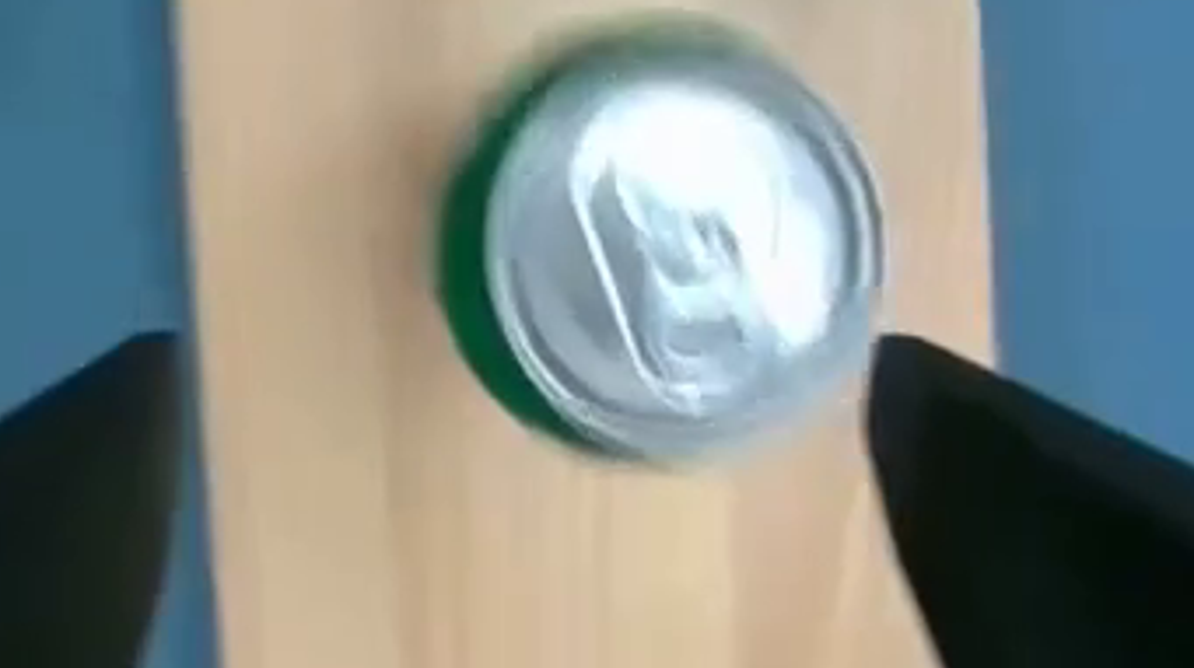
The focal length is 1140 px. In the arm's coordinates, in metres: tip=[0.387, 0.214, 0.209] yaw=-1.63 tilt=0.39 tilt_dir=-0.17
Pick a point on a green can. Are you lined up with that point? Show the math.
Green can: pixel (656, 243)
Where the gripper would land: (515, 354)
Error right in the image: about 0.018 m
Error up in the image: about 0.013 m
Image right, in the arm's axes = (cos(yaw), sin(yaw)) = (cos(-1.63), sin(-1.63)) = (-0.059, -0.998)
Image up, in the arm's axes = (-sin(yaw), cos(yaw)) = (0.998, -0.059)
Move = error right * image right + error up * image up = 0.018 * (-0.059, -0.998) + 0.013 * (0.998, -0.059) = (0.012, -0.019) m
New position = tip + move = (0.387, 0.214) + (0.012, -0.019) = (0.399, 0.195) m
Length of the move = sqrt(0.012^2 + (-0.019)^2) = 0.022 m
Lined up (within 0.02 m)? 0.022 >= 0.02, so no
